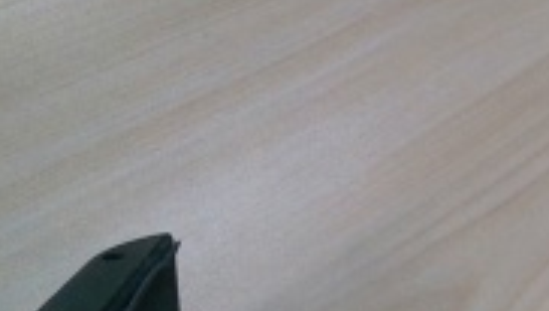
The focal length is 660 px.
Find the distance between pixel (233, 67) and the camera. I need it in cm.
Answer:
17.1 centimetres.
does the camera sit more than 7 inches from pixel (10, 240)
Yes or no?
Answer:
No.
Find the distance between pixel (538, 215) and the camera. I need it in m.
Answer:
0.164 metres.
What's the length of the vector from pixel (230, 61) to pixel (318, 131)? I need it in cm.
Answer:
2.9 centimetres.
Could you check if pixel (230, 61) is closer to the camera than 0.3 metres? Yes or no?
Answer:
Yes.
